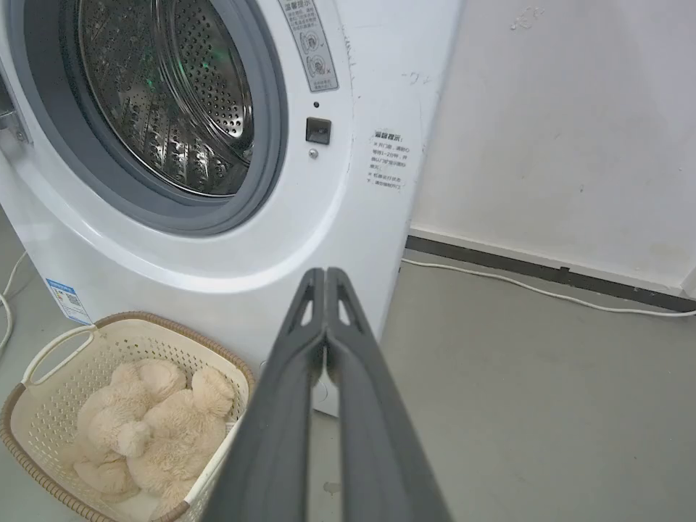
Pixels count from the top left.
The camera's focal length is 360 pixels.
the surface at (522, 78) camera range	706mm.
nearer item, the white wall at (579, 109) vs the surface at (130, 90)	The surface at (130, 90).
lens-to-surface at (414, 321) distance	798mm.
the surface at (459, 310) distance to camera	834mm.
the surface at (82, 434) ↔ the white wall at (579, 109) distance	1004mm.
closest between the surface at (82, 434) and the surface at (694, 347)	The surface at (82, 434).
